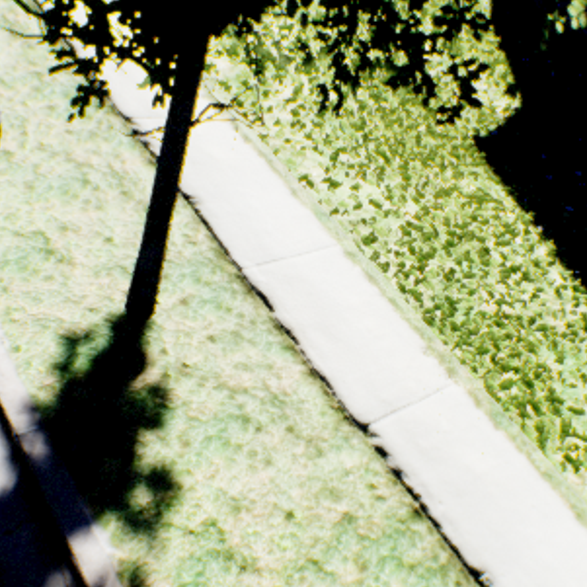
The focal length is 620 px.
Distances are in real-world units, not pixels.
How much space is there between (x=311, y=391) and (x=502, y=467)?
1.65 m

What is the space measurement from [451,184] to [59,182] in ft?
15.2

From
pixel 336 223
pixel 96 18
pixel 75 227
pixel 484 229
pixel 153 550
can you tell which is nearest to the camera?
pixel 96 18

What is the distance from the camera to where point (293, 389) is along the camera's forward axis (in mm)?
4724

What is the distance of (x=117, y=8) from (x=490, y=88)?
8.32 meters

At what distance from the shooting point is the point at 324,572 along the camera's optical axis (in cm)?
380

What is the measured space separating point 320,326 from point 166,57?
2.87 metres

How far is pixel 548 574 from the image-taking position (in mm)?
4267

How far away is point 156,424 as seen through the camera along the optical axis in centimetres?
418

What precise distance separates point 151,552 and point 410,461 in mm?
1966

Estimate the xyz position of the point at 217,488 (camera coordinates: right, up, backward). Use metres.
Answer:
(-0.46, -1.23, -3.98)

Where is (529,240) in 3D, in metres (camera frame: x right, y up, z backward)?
(2.92, 0.65, -7.45)

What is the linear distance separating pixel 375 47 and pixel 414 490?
299cm

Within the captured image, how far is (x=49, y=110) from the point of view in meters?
6.20

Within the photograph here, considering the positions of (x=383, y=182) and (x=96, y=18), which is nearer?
(x=96, y=18)

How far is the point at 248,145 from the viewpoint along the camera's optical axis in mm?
6927

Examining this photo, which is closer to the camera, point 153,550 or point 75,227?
point 153,550

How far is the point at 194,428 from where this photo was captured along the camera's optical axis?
4235 millimetres

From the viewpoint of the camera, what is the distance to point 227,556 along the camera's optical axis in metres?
3.70

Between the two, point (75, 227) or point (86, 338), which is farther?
point (75, 227)

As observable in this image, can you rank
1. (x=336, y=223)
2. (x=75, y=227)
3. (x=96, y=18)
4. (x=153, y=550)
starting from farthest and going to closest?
(x=336, y=223) → (x=75, y=227) → (x=153, y=550) → (x=96, y=18)

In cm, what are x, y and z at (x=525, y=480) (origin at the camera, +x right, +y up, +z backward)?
(185, -148, -480)

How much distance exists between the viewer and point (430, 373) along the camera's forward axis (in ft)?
17.4
